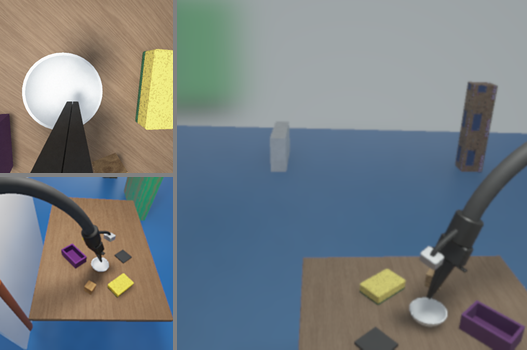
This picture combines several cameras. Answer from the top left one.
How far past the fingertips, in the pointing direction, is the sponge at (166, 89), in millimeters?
52
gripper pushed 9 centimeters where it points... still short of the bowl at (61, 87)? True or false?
False.
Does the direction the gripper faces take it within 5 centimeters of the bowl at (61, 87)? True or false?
True.
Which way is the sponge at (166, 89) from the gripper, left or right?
right
